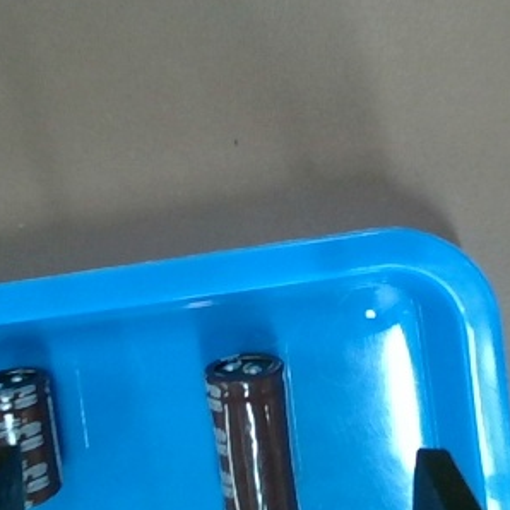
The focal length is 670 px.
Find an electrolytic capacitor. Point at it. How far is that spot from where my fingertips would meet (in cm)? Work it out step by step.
Where the fingertips would meet: at (218, 483), depth ~ 16.4 cm
Electrolytic capacitor: at (252, 444), depth ~ 23.4 cm
Forward = object depth - fingertip depth = 23.4 - 16.4 = 7.0 cm
Right of the fingertips ~ 0.8 cm
Down from the fingertips ~ 1.2 cm
Straight-line distance = sqrt(forward**2 + right**2 + down**2) = sqrt(7.0**2 + 0.8**2 + 1.2**2) = 7.1 cm
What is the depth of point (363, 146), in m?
0.25
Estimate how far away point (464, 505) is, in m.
0.12
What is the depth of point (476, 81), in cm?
23.9
